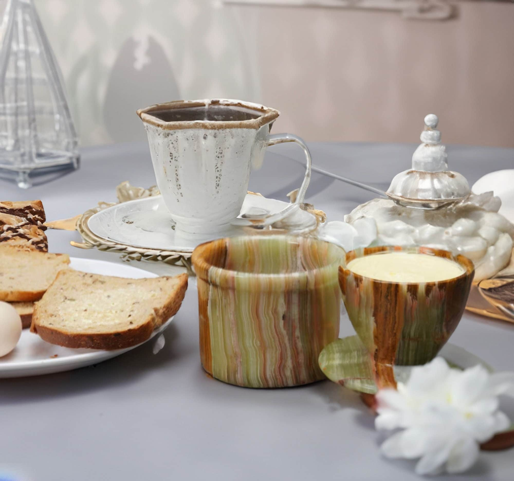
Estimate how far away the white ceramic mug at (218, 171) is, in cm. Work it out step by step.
Edges: (152, 163), (311, 163)
Real size ≈ 10.1 cm
Size in pixels = 311 − 152 = 159 px
Focal length ≈ 1210 px
Distance = focal length × real size / size in pixels = 1210 × 10.1 / 159 = 76.9 cm
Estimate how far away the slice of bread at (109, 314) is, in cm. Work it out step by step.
Edges: (34, 308), (176, 313)
Real size ≈ 7.6 cm
Size in pixels = √((176 − 34)² + (313 − 308)²) = 142 px
Distance = focal length × real size / size in pixels = 1210 × 7.6 / 142 = 64.8 cm
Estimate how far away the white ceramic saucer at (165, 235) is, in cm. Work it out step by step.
Edges: (87, 224), (312, 221)
Real size ≈ 15.0 cm
Size in pixels = √((312 − 87)² + (224 − 221)²) = 225 px
Distance = focal length × real size / size in pixels = 1210 × 15.0 / 225 = 80.7 cm
